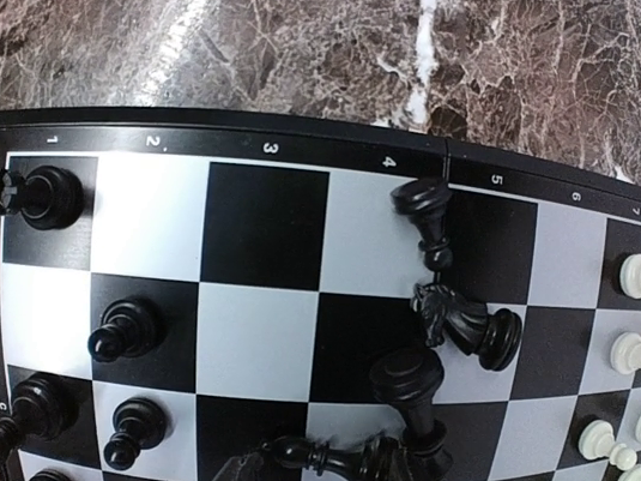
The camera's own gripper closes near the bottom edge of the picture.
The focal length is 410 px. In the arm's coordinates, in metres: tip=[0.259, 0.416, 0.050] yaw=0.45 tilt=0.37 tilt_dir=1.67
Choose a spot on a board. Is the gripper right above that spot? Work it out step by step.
Board: at (253, 223)
Where the gripper would land: (316, 452)
Gap right in the image ≈ -0.016 m
Gap up in the image ≈ 0.062 m
Image right, in the arm's axes = (cos(yaw), sin(yaw)) = (cos(0.45), sin(0.45)) = (0.900, 0.435)
Image up, in the arm's axes = (-sin(yaw), cos(yaw)) = (-0.435, 0.900)
Move = gap right × image right + gap up × image up = -0.016 × (0.900, 0.435) + 0.062 × (-0.435, 0.900) = (-0.041, 0.049) m
Goal = tip + move = (0.259, 0.416) + (-0.041, 0.049) = (0.218, 0.465) m
Distance to move = √((-0.041)² + 0.049²) = 0.064 m
Lined up (within 0.02 m)? 0.064 ≥ 0.02, so no
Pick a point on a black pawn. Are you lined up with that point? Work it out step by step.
Black pawn: at (138, 418)
Where the gripper would land: (316, 452)
Gap right in the image ≈ -0.049 m
Gap up in the image ≈ 0.011 m
Image right, in the arm's axes = (cos(yaw), sin(yaw)) = (cos(0.45), sin(0.45)) = (0.900, 0.435)
Image up, in the arm's axes = (-sin(yaw), cos(yaw)) = (-0.435, 0.900)
Move = gap right × image right + gap up × image up = -0.049 × (0.900, 0.435) + 0.011 × (-0.435, 0.900) = (-0.049, -0.011) m
Goal = tip + move = (0.259, 0.416) + (-0.049, -0.011) = (0.210, 0.405) m
Distance to move = √((-0.049)² + (-0.011)²) = 0.050 m
Lined up (within 0.02 m)? 0.050 ≥ 0.02, so no
